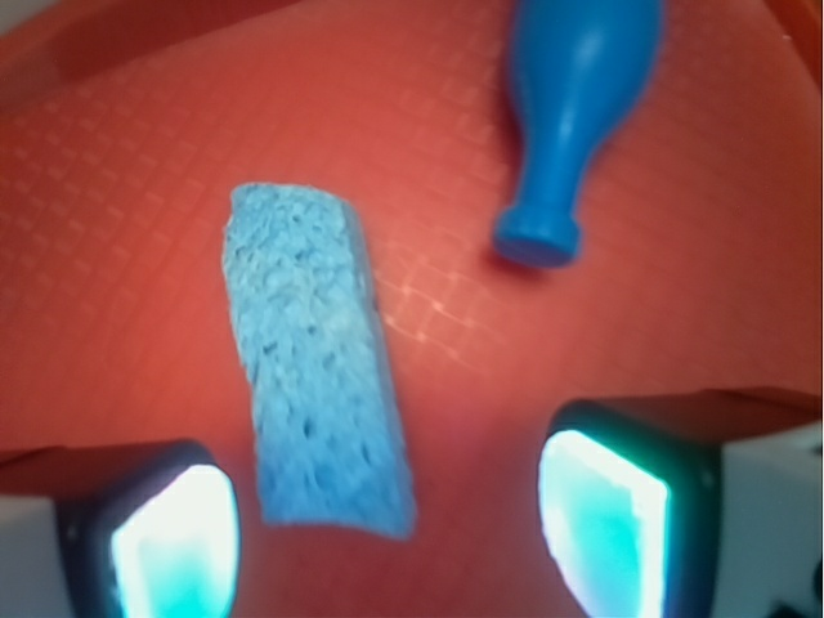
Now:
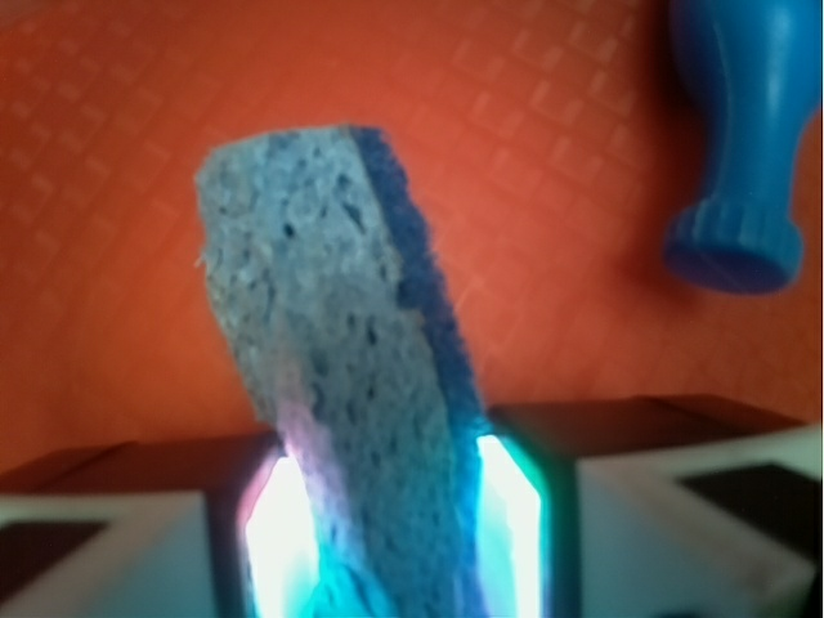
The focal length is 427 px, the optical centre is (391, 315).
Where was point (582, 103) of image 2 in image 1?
[450, 138]
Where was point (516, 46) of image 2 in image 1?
[399, 100]
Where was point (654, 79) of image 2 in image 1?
[508, 112]
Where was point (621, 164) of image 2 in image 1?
[481, 181]
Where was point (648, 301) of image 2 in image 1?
[506, 283]
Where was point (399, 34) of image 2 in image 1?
[311, 99]
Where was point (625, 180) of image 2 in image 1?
[484, 194]
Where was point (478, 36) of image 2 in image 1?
[369, 95]
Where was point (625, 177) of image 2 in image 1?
[484, 191]
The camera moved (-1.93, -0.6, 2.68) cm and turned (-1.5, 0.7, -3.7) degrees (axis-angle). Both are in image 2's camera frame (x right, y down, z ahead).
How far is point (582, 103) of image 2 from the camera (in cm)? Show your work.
In image 1: (450, 138)
Lens distortion: small
With the camera's turn undone = (450, 138) rotated by (1.5, -0.7, 3.7) degrees = (457, 129)
Shift in x = 457 - 582 = -125 px
Pixels from centre = 457 - 391 = 66 px
Depth = (focal length × move right - pixels from centre × move ahead) / shift = (427 × (-1.93) - 66 × 2.68) / (-125) = (-824.11 - 176.88) / (-125) = -1000.99 / (-125) = 8.0 cm
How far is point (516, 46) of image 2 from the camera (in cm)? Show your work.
In image 1: (399, 100)
Lens distortion: too large to triangulate
Depth by eye ≈ 7.6 cm
